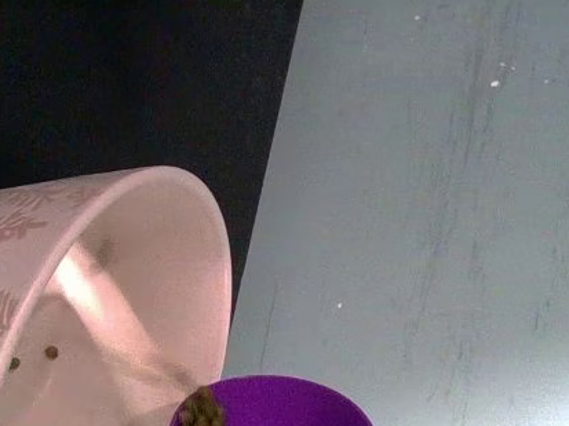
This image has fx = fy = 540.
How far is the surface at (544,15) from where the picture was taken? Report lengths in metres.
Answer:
around 0.755 metres
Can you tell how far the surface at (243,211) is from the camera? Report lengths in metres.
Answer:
around 0.433 metres
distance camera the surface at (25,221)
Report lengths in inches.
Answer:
around 4.8 inches
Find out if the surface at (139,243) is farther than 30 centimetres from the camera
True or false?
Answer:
false
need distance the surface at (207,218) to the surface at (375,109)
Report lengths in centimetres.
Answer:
around 62.5 centimetres
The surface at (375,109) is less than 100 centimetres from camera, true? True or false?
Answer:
true
